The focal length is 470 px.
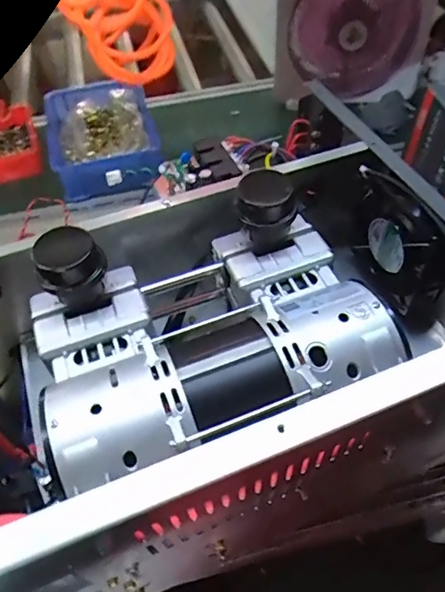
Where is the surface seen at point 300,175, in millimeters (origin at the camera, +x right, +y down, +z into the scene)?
(97, -150, 585)

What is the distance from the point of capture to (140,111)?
1.045 m

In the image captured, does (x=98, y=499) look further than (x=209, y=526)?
No

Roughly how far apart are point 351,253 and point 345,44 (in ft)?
2.819

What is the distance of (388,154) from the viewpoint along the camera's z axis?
51.9cm

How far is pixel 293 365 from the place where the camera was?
37.6 centimetres

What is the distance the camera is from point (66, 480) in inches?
13.23

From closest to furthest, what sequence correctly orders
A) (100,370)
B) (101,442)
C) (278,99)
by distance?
(101,442) → (100,370) → (278,99)

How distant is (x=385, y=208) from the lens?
50.6 cm

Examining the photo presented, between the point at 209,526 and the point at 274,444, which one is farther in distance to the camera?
the point at 209,526

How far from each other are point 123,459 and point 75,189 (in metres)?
0.743

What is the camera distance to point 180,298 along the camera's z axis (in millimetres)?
532

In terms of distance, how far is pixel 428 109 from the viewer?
24.96 inches

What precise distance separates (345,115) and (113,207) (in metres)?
0.565

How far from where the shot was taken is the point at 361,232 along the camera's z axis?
22.29 inches

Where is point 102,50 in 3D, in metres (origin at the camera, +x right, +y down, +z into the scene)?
(-0.157, -0.321, 0.612)

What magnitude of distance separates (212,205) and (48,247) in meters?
0.199

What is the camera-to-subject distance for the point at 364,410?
0.325 m

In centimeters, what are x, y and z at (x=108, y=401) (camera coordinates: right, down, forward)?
(-8.7, 8.0, 35.9)

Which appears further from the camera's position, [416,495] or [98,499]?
[416,495]

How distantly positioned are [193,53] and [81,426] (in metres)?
2.284

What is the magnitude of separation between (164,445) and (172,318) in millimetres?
204

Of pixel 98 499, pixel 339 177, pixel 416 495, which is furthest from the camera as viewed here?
pixel 416 495
